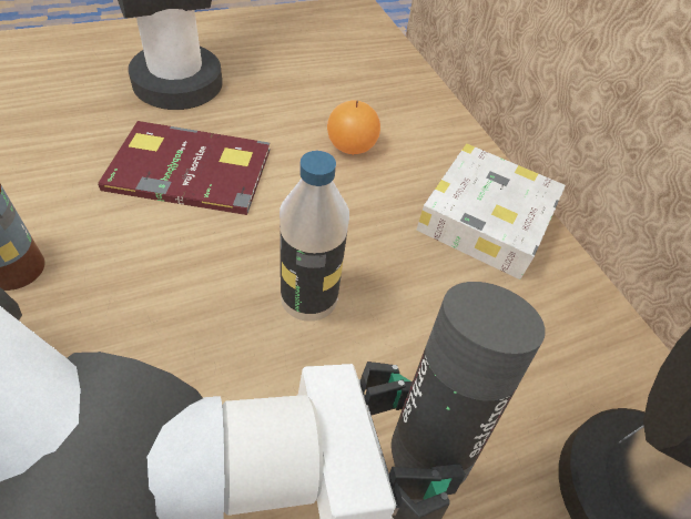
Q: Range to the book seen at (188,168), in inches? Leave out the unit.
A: 26.9
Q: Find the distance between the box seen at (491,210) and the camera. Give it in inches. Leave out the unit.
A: 25.1
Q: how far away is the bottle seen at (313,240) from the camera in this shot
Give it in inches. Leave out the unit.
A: 18.2
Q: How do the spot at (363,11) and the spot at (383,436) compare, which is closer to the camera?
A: spot at (383,436)
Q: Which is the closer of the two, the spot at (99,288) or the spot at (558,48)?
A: spot at (99,288)
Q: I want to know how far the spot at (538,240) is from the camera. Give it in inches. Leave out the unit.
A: 24.2
